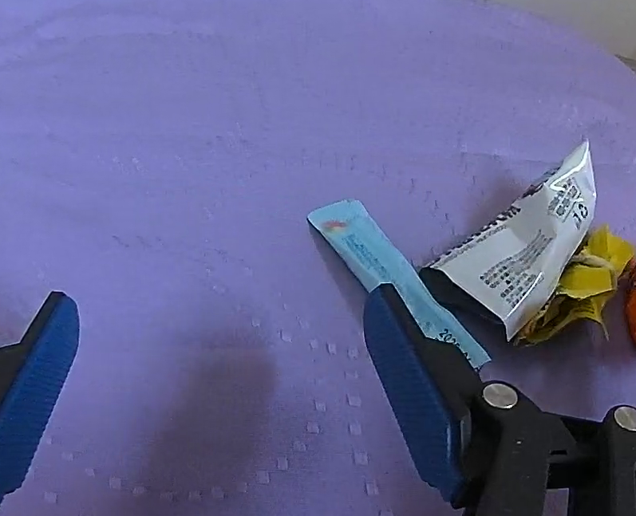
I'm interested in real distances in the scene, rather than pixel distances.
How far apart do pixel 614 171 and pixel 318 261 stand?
17.9cm

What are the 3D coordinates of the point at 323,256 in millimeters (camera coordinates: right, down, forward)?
(2, -1, 176)

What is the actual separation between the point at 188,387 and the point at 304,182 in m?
0.09

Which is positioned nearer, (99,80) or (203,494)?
(203,494)

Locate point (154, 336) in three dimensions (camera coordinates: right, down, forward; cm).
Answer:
(-5.1, 2.6, 14.8)

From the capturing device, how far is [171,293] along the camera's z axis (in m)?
0.16

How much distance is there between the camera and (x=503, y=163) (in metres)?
0.22

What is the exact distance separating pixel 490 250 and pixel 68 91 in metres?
0.20

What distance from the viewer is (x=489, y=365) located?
6.24 inches

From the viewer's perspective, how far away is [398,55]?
0.864 feet

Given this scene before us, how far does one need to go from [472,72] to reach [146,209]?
0.20 metres

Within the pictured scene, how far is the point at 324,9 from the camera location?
0.28 metres

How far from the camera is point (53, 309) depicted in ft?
0.32

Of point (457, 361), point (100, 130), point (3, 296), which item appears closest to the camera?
point (457, 361)

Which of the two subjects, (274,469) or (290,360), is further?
(290,360)

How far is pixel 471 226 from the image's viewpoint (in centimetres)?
19.4

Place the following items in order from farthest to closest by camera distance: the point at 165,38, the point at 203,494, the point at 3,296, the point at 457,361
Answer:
the point at 165,38, the point at 3,296, the point at 203,494, the point at 457,361

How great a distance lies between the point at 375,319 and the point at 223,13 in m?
0.23

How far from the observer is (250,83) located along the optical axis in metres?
0.23

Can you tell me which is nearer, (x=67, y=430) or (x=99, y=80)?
(x=67, y=430)

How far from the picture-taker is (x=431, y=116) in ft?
0.77

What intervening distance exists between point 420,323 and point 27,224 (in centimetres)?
14.5

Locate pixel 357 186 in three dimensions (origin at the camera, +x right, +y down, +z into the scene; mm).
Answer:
(17, -29, 198)
